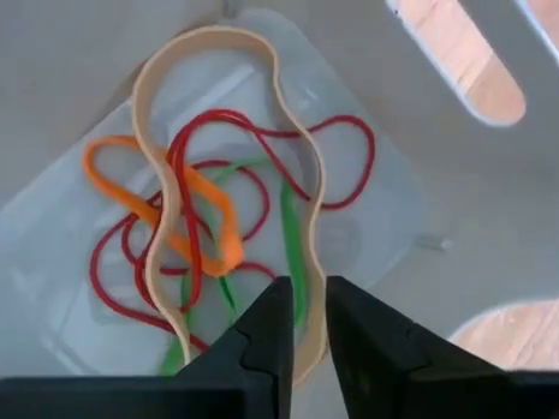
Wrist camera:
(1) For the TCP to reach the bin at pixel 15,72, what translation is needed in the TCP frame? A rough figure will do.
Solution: The fingertips will meet the bin at pixel 15,72 after a gripper-frame move of 73 mm left, 57 mm up and 5 mm forward.
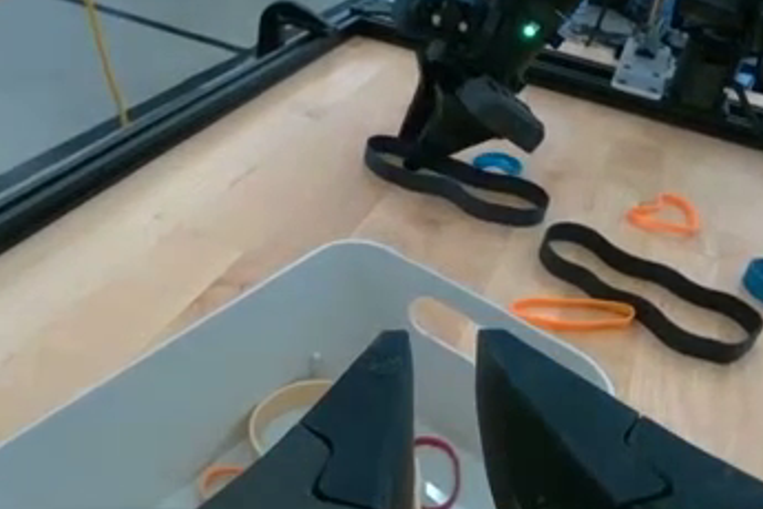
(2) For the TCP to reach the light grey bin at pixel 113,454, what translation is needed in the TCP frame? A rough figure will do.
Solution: The fingertips will meet the light grey bin at pixel 113,454 after a gripper-frame move of 102 mm left, 107 mm down and 113 mm forward.
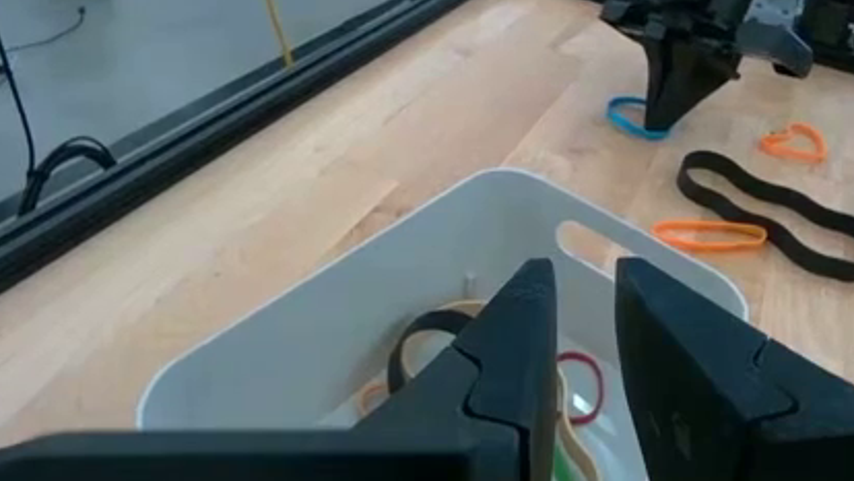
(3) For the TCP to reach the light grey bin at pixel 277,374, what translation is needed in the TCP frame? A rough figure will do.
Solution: The fingertips will meet the light grey bin at pixel 277,374 after a gripper-frame move of 102 mm left, 106 mm down and 112 mm forward.
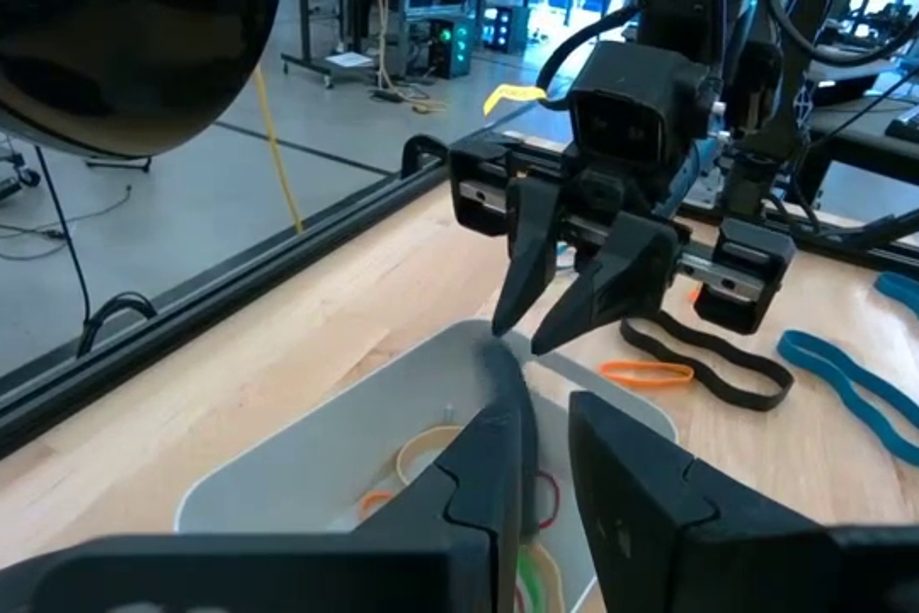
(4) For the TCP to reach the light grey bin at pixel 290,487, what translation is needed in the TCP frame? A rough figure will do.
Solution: The fingertips will meet the light grey bin at pixel 290,487 after a gripper-frame move of 102 mm left, 106 mm down and 112 mm forward.
